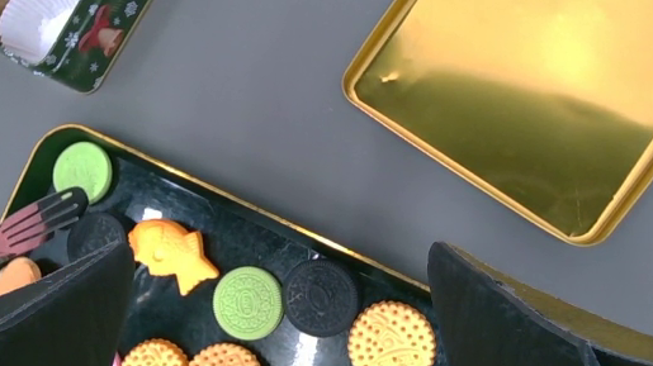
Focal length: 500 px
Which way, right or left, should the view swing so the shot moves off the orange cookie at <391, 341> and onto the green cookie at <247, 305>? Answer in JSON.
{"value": "left"}
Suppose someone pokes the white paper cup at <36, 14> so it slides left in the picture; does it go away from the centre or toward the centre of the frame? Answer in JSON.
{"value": "away from the centre"}
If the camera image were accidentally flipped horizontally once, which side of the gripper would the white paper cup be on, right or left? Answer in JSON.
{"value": "right"}
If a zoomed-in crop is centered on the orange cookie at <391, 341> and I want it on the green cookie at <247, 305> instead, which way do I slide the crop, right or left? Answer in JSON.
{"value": "left"}
